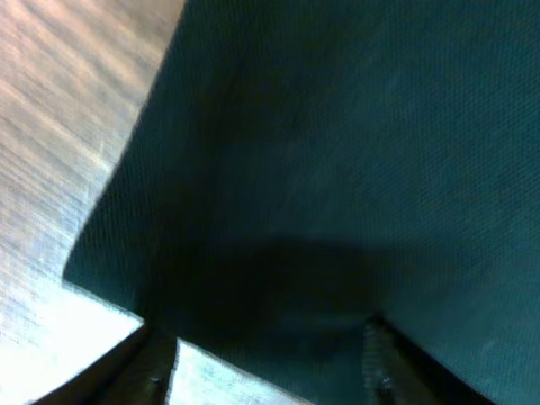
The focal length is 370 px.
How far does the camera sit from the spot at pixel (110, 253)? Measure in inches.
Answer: 3.6 inches.
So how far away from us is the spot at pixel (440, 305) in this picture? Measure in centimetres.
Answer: 9.1 centimetres.
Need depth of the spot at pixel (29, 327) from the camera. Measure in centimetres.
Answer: 10.3 centimetres.
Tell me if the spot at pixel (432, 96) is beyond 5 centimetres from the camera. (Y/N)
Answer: Y.
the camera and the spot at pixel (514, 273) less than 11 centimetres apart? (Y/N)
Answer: Y.
